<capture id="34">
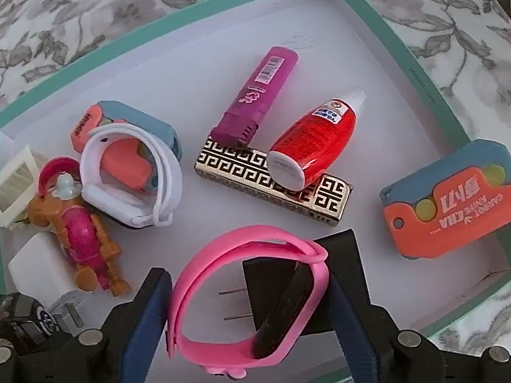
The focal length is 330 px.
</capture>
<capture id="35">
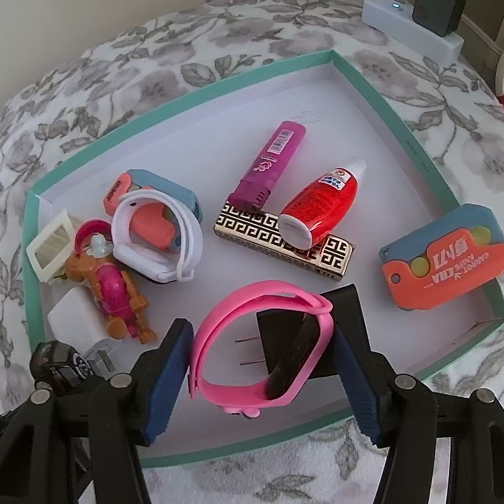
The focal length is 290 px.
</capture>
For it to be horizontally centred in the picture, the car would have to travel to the right.
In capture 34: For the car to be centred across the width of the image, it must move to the right.
